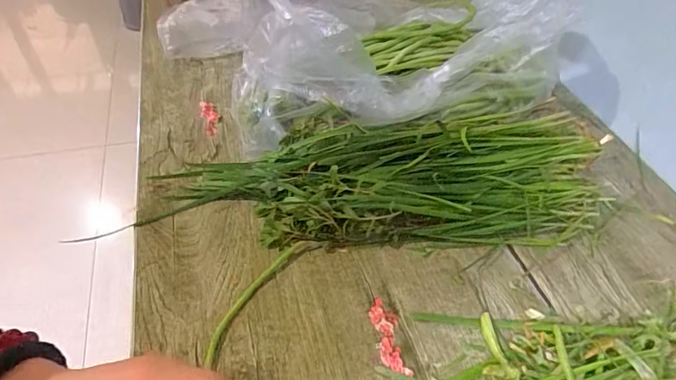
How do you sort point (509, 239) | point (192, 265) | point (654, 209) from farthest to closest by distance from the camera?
1. point (654, 209)
2. point (509, 239)
3. point (192, 265)

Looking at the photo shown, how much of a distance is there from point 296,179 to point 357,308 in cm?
13.9

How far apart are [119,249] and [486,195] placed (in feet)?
6.071

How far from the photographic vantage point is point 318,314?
367 mm

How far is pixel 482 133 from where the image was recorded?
0.464 metres

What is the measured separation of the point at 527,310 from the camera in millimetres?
380

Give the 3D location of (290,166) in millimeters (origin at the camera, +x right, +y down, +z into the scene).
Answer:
(-50, -25, 443)

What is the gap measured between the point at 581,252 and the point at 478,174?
0.421 feet

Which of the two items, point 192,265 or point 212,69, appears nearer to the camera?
point 192,265

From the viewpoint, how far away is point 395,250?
1.360ft

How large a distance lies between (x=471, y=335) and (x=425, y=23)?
0.414m

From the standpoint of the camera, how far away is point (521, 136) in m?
0.466

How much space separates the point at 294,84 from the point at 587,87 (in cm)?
43.0

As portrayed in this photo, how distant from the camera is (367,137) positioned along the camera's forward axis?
0.459m

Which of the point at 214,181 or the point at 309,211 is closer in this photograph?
the point at 309,211

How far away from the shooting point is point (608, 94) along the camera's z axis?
0.574 metres

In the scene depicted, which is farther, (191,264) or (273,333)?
(191,264)

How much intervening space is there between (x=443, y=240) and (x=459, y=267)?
0.031 m

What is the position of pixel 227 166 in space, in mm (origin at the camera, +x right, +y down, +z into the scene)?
(-116, -25, 452)

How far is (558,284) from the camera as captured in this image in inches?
15.81

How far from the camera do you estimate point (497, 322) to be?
0.372m

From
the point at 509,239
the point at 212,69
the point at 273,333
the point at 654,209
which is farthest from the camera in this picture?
the point at 212,69

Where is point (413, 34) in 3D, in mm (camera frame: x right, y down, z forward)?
(101, -208, 573)
